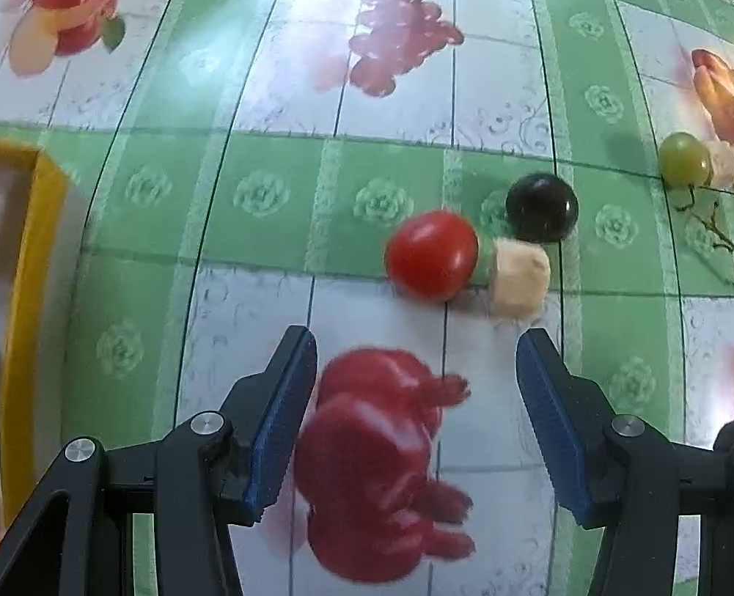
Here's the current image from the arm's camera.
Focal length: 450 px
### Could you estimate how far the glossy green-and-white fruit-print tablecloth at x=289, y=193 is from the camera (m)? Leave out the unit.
0.174

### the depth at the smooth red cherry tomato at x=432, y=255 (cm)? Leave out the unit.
14.5

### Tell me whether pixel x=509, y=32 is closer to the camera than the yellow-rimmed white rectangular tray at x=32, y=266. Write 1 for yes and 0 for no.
0

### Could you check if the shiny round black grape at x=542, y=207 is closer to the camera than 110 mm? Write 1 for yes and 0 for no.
0

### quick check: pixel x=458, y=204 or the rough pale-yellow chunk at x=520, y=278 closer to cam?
rough pale-yellow chunk at x=520, y=278

